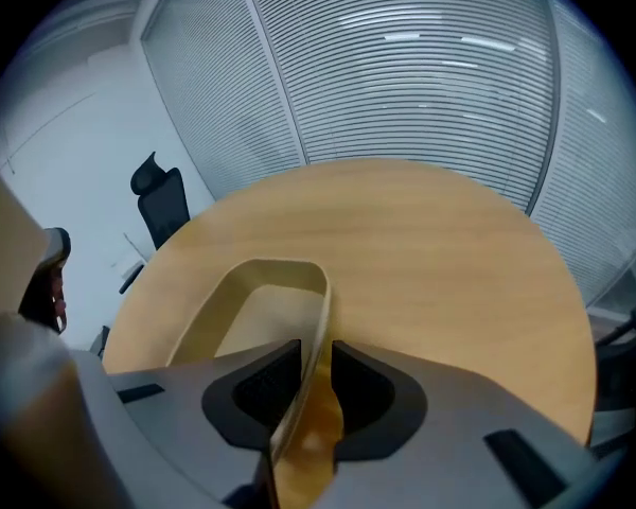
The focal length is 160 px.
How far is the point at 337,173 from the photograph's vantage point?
1.338 feet

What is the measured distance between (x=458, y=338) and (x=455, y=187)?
0.30m

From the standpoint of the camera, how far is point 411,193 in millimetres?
250

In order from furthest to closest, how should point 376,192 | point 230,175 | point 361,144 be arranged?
point 230,175, point 361,144, point 376,192

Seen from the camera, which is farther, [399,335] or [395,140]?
[395,140]

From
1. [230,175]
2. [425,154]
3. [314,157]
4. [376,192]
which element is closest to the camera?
[376,192]

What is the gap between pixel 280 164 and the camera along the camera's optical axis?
0.77 m

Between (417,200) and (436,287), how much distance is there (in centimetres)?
16.8

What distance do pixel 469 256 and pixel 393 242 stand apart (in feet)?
0.29

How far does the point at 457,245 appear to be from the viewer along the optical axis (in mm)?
149

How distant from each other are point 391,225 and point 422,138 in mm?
500

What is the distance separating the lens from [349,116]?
1.581ft

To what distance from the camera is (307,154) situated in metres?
0.67

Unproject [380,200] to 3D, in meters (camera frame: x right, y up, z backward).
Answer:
(0.103, 0.090, -0.250)

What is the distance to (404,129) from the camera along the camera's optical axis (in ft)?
1.43

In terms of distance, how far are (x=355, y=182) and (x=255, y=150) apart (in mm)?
725

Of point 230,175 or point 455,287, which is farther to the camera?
point 230,175

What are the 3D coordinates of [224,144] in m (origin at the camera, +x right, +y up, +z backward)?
(-0.577, 0.680, -0.800)

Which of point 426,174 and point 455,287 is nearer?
point 455,287

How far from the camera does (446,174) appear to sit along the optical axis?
11.58 inches

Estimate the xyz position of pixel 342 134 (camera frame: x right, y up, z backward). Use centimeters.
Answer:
(9.6, 47.3, -54.3)

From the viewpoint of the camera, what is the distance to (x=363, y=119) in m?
0.47

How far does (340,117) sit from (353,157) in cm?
16.5
